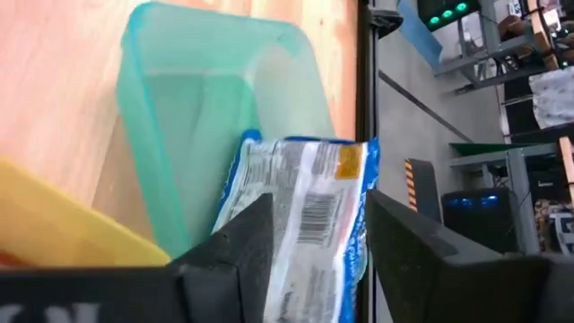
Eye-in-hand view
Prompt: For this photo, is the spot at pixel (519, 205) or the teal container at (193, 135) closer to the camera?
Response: The teal container at (193, 135).

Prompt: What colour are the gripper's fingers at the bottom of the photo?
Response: Black

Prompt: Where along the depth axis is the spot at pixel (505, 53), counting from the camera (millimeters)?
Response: Around 2346 mm.

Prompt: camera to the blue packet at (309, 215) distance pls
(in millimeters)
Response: Around 168 mm.

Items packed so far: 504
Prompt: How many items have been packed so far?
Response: 504 items

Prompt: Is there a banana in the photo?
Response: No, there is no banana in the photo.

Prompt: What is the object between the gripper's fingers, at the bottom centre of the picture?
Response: Packet

